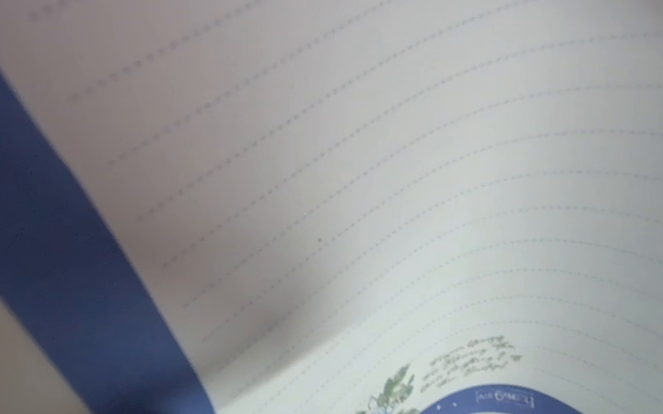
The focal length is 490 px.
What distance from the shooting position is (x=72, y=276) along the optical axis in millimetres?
67

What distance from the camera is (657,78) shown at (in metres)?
0.09

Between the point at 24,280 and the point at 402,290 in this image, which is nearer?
the point at 24,280

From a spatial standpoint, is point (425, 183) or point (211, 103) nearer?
point (211, 103)

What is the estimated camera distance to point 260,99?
0.224 ft

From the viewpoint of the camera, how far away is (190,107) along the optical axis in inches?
2.49

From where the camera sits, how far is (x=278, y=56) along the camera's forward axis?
6.7 cm

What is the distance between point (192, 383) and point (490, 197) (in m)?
0.07

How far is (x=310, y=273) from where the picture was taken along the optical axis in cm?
9.4

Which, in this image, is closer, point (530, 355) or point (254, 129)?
point (254, 129)

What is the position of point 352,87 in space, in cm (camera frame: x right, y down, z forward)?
(0.3, -1.7, 7.6)

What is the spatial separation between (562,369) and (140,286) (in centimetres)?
12.9

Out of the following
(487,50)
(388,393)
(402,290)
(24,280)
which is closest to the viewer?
(24,280)

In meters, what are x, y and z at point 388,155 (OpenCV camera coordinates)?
(0.010, -0.009, 0.088)

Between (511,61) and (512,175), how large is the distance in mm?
29

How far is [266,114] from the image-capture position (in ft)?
0.23

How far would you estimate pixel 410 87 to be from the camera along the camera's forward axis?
82 mm

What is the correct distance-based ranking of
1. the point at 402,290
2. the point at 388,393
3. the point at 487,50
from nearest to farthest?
the point at 487,50 → the point at 402,290 → the point at 388,393

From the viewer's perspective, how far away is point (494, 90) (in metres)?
0.09

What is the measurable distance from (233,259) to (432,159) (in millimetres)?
41

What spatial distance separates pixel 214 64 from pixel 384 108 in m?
0.03

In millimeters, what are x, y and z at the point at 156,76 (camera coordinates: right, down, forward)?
(-22, -15, 59)

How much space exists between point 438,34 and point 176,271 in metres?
0.05
